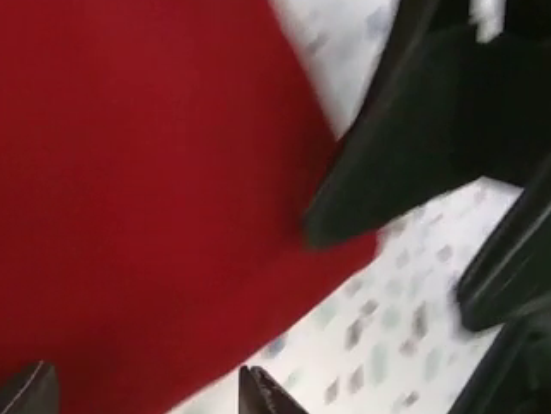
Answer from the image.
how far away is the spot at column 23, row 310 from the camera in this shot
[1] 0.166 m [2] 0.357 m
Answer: [1]
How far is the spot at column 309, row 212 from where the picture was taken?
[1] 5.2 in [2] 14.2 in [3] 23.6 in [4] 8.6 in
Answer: [4]
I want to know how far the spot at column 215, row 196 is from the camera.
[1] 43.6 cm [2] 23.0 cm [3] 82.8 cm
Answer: [2]
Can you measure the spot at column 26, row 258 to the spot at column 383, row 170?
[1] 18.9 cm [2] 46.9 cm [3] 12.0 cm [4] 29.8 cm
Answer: [3]
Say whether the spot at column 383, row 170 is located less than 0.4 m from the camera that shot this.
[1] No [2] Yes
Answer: [2]
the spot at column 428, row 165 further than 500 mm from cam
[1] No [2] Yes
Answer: [1]
